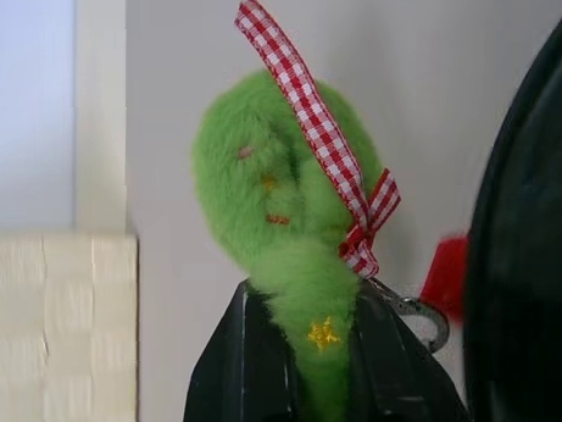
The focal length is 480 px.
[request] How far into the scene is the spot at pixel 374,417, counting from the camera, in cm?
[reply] 6.2 cm
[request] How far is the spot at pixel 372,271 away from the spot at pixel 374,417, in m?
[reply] 0.043 m
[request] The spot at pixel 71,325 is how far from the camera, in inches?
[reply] 11.7 in
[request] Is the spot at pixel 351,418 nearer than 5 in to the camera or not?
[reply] yes
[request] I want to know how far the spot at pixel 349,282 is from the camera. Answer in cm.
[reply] 8.2 cm
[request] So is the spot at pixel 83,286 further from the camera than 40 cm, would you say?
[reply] no
